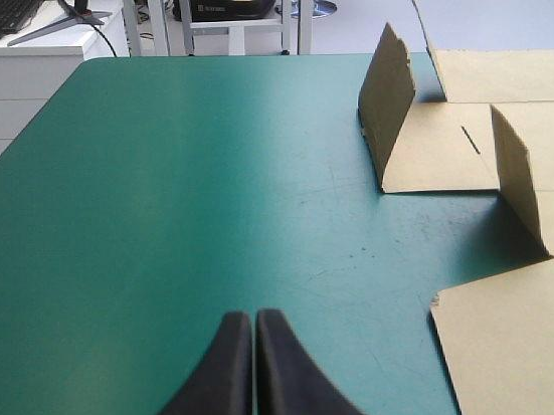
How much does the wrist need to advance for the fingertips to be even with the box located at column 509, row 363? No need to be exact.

15 cm.

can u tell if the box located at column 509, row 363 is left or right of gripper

Right.

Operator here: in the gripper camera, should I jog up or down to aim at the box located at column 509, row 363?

Down.

